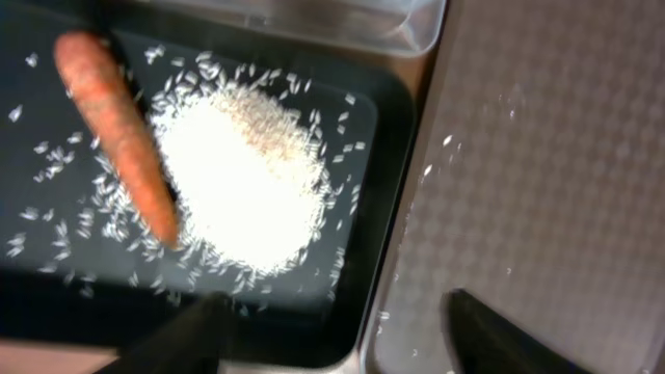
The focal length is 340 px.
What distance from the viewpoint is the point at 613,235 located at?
277mm

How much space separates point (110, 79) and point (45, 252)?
0.12m

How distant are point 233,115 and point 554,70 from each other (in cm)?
23.0

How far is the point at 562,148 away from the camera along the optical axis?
0.838 ft

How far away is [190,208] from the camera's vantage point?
216mm

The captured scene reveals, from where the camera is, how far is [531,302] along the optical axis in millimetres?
275

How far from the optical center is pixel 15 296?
0.20 m

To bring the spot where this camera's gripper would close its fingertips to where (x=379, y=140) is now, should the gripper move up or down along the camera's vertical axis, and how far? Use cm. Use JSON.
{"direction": "up", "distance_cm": 6.5}

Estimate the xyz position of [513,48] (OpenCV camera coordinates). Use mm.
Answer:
(126, -98, 236)

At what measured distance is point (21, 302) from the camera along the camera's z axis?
202 mm

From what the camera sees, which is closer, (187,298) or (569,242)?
(187,298)

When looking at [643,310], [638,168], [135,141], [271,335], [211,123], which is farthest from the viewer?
[643,310]

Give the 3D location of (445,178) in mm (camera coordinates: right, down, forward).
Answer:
(80, -6, 243)

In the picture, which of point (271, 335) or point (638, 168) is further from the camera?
point (638, 168)

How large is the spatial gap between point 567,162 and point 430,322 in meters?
0.16

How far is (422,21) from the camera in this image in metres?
0.22

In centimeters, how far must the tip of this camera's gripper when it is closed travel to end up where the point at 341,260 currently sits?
14.6

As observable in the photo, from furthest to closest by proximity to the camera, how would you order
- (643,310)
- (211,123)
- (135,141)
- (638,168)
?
(643,310) → (638,168) → (211,123) → (135,141)

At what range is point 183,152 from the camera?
209 mm

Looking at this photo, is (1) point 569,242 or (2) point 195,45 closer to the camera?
(2) point 195,45

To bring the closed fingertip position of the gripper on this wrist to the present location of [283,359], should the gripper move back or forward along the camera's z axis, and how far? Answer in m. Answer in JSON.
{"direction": "forward", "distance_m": 0.115}

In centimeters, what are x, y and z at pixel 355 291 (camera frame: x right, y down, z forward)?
(1.4, 7.1, 23.1)

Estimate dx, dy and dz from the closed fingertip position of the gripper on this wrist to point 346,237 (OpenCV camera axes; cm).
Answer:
(0.9, 0.2, 14.2)

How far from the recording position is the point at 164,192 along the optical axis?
20.2 cm

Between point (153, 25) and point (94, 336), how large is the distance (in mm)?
180

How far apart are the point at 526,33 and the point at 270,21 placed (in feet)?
0.58

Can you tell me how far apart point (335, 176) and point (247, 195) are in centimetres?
5.9
